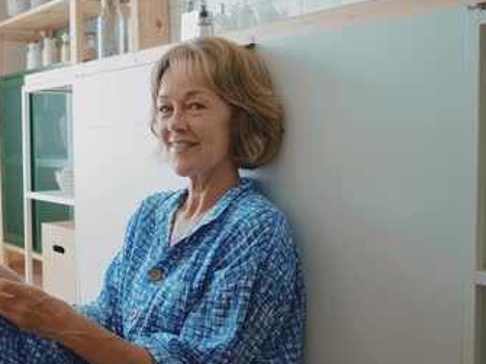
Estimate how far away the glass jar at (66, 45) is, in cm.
361.1
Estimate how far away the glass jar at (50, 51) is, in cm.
369.7
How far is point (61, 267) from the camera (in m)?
2.818
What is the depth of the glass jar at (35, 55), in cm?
387.1
